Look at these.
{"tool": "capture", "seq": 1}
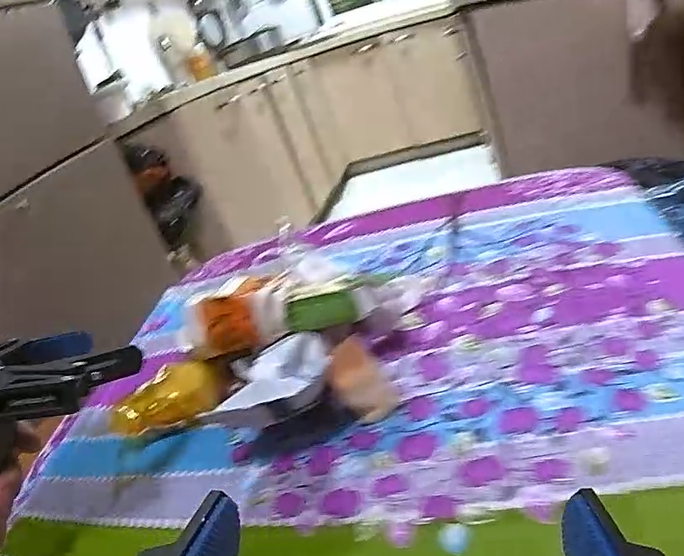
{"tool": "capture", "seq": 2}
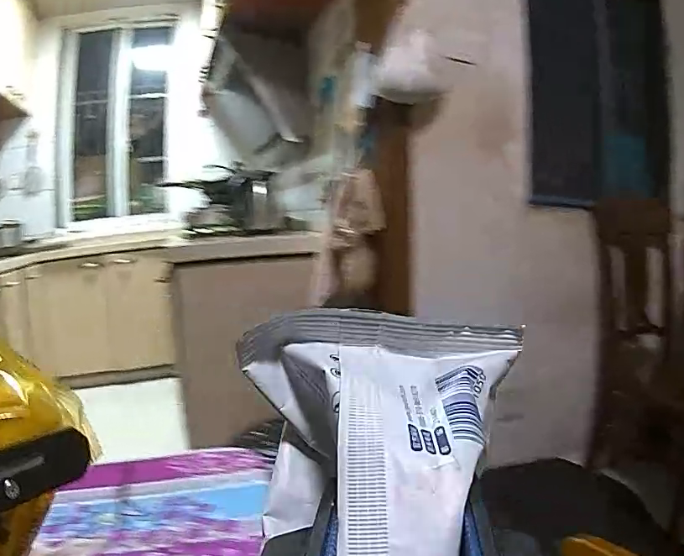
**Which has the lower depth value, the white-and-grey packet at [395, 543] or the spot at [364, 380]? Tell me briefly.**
The white-and-grey packet at [395, 543] is closest.

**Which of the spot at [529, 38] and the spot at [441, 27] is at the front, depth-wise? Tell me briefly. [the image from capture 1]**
I'd say the spot at [529, 38].

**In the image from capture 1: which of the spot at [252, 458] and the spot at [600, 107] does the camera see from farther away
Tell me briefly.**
The farther one is the spot at [600, 107].

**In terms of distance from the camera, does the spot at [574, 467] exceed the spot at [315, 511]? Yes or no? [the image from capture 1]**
no

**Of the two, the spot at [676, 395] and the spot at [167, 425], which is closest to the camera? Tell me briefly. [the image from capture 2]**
The spot at [676, 395] is nearer.

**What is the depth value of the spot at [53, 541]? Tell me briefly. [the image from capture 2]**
48.2 cm.

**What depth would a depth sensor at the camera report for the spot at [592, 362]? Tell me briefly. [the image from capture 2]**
It's roughly 148.6 cm from the lens.

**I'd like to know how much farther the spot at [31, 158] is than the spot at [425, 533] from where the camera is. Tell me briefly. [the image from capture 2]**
The gap is 272.1 cm.

